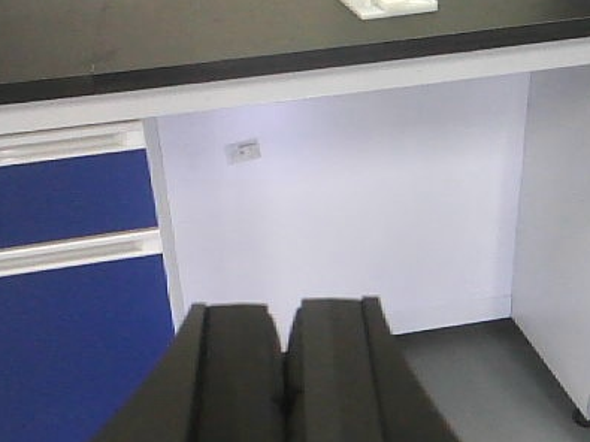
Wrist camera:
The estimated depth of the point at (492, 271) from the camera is 1.50 meters.
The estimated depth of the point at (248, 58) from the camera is 0.81 meters.
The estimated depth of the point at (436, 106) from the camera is 1.30 meters.
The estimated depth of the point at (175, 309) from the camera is 1.00 meters.
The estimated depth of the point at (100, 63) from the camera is 0.82 meters.
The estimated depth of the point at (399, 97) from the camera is 1.28 meters.
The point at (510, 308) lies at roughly 1.55 meters from the camera.
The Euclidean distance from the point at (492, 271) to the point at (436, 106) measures 0.39 meters.
